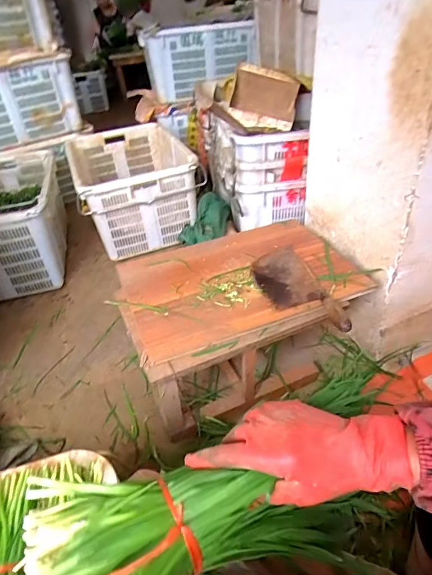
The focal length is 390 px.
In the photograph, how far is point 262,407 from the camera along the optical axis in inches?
15.03

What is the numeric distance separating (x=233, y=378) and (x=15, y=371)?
0.65 meters

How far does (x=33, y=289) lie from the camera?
1406 millimetres

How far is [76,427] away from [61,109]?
1.45m

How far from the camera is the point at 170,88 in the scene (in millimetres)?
2015

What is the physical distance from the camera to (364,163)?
2.839 ft

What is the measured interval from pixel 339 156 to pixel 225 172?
1.280 ft

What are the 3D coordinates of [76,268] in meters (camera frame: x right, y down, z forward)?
(-0.543, -0.073, 1.524)

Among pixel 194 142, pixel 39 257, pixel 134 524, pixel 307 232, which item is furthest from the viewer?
pixel 194 142

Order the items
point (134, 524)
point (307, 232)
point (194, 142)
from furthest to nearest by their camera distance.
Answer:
point (194, 142) > point (307, 232) > point (134, 524)

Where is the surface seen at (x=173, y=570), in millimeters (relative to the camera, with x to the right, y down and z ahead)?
(-32, 214, 295)

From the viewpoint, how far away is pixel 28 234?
1.28 meters

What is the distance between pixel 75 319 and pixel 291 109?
3.531 feet

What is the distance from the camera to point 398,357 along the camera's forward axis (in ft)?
3.50

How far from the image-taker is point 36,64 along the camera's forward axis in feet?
5.27

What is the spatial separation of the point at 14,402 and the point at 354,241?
39.72 inches

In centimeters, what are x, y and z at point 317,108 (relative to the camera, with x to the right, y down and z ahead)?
(26.4, -46.6, 101.8)

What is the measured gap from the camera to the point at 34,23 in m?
1.58

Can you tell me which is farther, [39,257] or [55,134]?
[55,134]

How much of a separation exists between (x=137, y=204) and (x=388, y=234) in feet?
2.93

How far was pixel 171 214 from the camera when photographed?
1509 mm

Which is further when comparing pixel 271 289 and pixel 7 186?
pixel 7 186

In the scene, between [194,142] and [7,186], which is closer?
[7,186]
